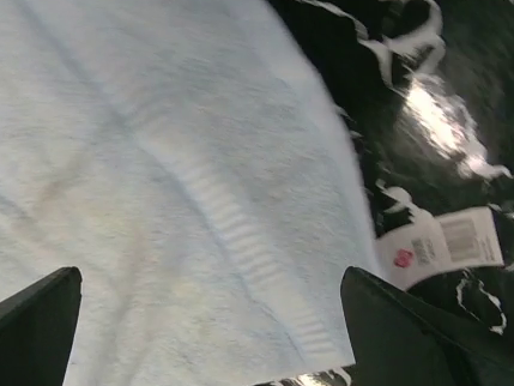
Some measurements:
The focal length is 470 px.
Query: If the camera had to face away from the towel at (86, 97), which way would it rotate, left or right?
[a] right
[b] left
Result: [a]
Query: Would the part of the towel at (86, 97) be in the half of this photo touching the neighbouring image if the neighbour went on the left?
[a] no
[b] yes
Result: [b]
